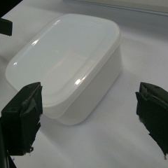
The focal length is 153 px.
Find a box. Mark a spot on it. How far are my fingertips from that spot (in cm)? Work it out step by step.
Where the fingertips would meet: pixel (88, 92), depth ≈ 11.2 cm
Box: pixel (68, 66), depth ≈ 15.5 cm
Ahead = object depth − fingertip depth = 15.5 − 11.2 = 4.3 cm
Right of the fingertips ≈ -1.7 cm
Down from the fingertips ≈ -2.4 cm
Total distance = √(ahead² + right² + down²) = √(4.3² + (-1.7)² + (-2.4)²) = 5.2 cm
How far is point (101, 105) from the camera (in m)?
0.190
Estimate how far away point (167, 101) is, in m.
0.072
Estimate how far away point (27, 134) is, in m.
0.074
